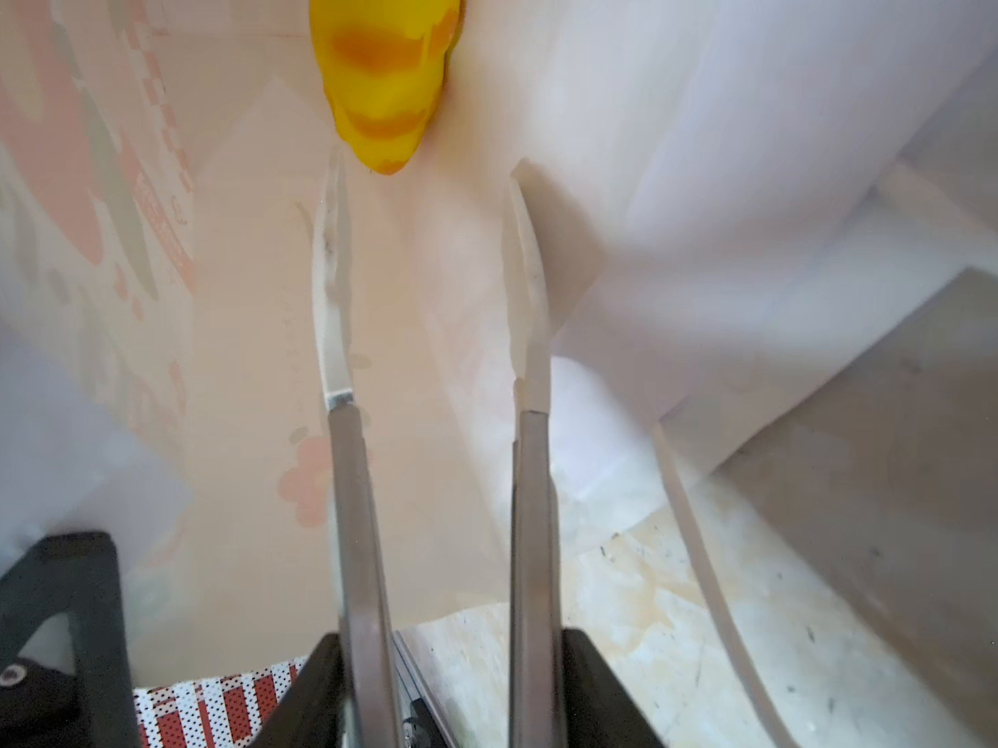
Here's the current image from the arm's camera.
Projected onto the approach axis, the distance from the fingertips to the paper bag at (704, 142) comes to 44 millimeters.
The left-right offset of the paper bag at (704, 142) with respect to the end effector is 54 millimeters right.
To bring the jaws onto the paper bag at (704, 142) vertically in the wrist view, the gripper should travel 89 millimeters up.
